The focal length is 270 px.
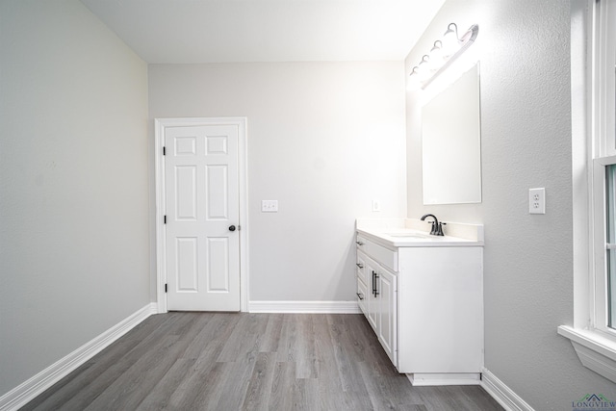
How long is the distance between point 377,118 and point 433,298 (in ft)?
6.19

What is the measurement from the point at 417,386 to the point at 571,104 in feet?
5.45

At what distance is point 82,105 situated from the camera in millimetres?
2023

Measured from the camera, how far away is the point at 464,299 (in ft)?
5.38

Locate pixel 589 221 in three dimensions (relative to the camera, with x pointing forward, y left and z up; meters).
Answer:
(1.06, -1.11, -0.06)

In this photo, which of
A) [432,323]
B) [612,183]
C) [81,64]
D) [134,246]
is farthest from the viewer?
[134,246]

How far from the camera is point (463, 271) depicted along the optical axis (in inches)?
64.6

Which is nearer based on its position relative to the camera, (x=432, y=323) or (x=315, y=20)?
(x=432, y=323)

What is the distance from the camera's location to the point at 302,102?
2.83 metres

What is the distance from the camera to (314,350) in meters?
2.05

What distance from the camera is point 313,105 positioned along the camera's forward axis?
283 centimetres

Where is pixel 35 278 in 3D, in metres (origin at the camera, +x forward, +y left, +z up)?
(1.64, 1.65, -0.44)

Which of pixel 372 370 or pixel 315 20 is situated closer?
pixel 372 370

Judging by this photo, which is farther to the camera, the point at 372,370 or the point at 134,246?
the point at 134,246

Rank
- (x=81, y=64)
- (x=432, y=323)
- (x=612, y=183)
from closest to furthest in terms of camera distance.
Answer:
(x=612, y=183) → (x=432, y=323) → (x=81, y=64)

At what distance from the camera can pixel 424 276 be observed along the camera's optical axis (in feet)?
5.40

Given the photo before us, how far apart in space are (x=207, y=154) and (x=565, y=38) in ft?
8.95

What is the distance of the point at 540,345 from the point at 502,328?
0.24m

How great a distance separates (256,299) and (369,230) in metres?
1.37

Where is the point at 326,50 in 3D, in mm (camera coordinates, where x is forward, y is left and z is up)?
(2635, -183, 1509)

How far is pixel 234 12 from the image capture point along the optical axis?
213cm

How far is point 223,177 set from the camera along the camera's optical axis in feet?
9.27

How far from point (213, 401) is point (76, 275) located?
134cm
